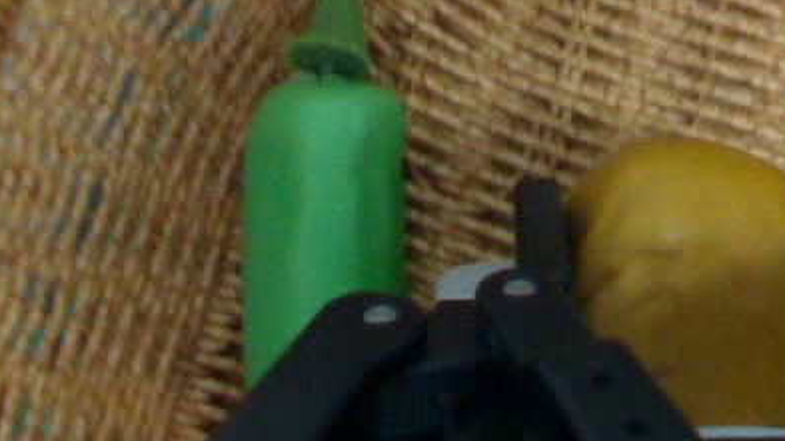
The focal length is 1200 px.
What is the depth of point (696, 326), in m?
0.171
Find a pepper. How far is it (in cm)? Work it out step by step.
Location: (324, 134)
Opposite edges: (249, 122), (402, 138)
Span in pixels = sqrt((402 - 249)^2 + (138 - 122)^2) = 154 px
Actual span: about 2.7 cm
Distance = focal length * actual span / span in pixels = 1200 * 2.7 / 154 = 21.0 cm
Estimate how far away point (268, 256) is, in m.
0.210
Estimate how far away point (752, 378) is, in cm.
16.9
